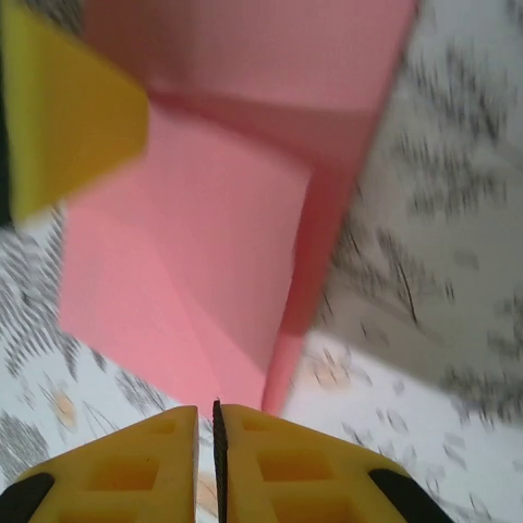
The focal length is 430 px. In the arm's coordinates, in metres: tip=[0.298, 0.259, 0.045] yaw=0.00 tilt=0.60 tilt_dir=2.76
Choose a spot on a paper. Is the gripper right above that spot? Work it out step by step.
Paper: pixel (190, 271)
Going straight down, the gripper lands at: (273, 360)
Offset right in the image ≈ -0.028 m
Offset up in the image ≈ 0.023 m
Image right, in the arm's axes = (cos(yaw), sin(yaw)) = (cos(0.00), sin(0.00)) = (1.000, 0.000)
Image up, in the arm's axes = (-sin(yaw), cos(yaw)) = (0.000, 1.000)
Move = offset right × image right + offset up × image up = -0.028 × (1.000, 0.000) + 0.023 × (0.000, 1.000) = (-0.028, 0.023) m
Goal = tip + move = (0.298, 0.259) + (-0.028, 0.023) = (0.270, 0.282) m
Length of the move = √((-0.028)² + 0.023²) = 0.036 m
Lined up (within 0.02 m)? 0.036 ≥ 0.02, so no
